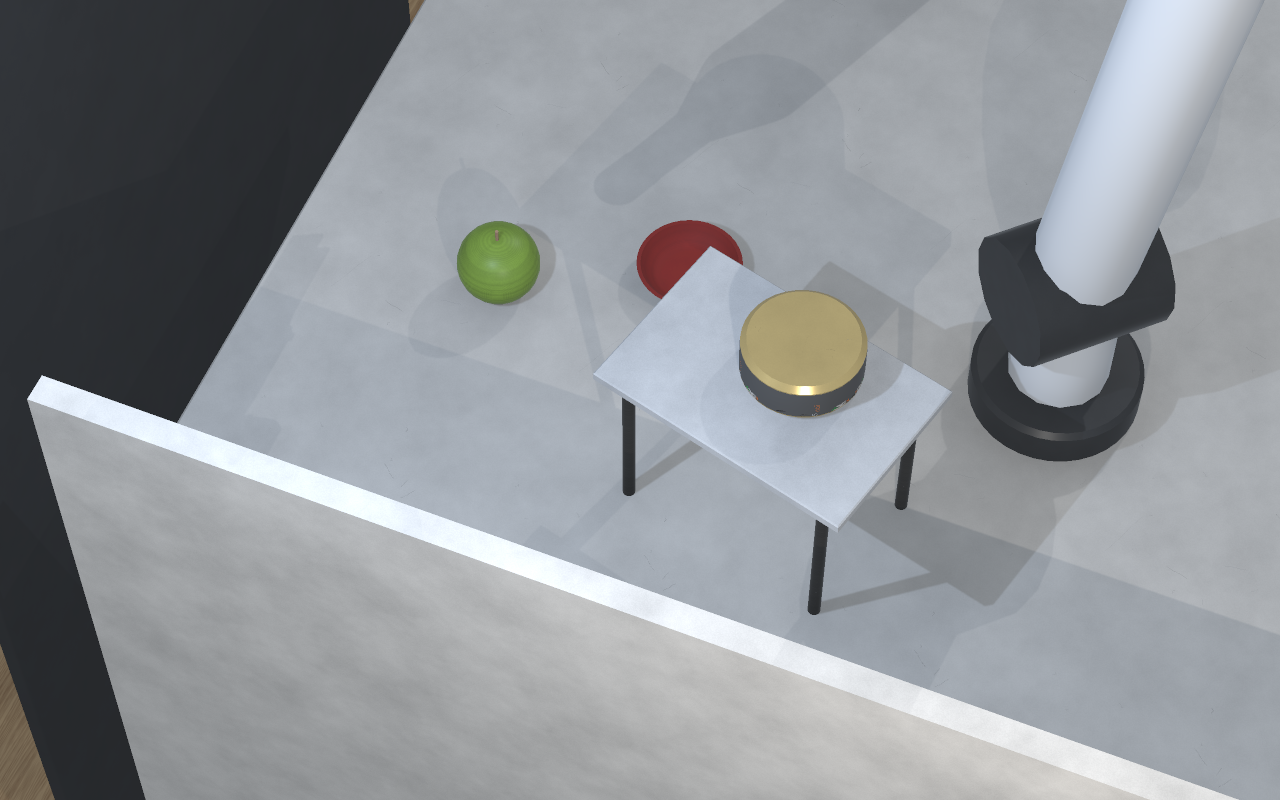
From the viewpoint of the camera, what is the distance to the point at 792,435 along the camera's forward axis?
6.757ft

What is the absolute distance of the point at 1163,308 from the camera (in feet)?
6.960

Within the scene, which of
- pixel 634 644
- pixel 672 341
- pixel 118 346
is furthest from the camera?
pixel 118 346

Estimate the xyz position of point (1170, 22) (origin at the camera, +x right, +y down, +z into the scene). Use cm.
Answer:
(30.4, -21.6, 177.8)

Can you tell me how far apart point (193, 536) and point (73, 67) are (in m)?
0.432

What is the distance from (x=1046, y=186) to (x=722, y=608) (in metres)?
0.446

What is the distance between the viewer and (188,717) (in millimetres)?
2313

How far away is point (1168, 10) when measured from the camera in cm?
177.2

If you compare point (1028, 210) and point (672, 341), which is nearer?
point (672, 341)

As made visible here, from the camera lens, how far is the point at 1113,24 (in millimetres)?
2449

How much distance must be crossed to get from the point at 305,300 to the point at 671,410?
36.3cm

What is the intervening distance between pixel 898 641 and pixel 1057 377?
21.8 centimetres

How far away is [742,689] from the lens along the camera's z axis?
6.340ft

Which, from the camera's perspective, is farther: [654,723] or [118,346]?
[118,346]

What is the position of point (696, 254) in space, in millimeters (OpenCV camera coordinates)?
(42, -109, 2319)

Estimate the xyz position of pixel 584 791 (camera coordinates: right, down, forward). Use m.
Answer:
(-0.038, 0.270, 2.144)

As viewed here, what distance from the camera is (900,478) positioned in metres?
2.168

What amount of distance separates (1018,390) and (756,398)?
24.2cm

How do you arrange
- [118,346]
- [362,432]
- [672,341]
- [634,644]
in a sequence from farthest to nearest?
1. [118,346]
2. [362,432]
3. [672,341]
4. [634,644]

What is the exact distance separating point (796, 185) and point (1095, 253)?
1.256 feet

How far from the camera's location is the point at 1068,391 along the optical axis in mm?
2191

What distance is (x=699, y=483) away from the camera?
2213mm

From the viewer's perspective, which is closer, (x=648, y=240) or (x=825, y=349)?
(x=825, y=349)
